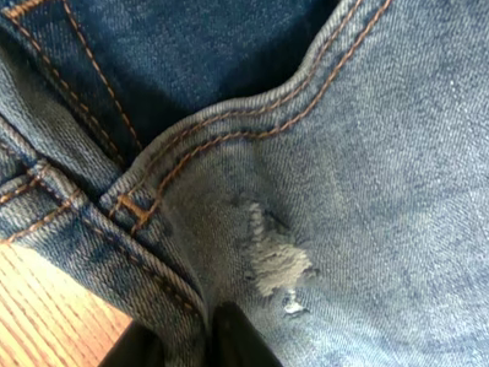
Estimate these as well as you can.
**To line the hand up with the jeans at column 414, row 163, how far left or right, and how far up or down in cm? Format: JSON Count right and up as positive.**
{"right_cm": 7.0, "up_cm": 2.1}

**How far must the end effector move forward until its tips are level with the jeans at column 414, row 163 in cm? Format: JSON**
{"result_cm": 4.3}

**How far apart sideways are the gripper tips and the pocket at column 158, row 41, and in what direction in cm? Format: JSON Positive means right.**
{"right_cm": -1.0}

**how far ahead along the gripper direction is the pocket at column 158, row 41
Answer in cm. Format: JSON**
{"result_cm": 5.2}

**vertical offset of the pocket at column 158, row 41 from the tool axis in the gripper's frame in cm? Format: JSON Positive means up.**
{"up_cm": 5.6}

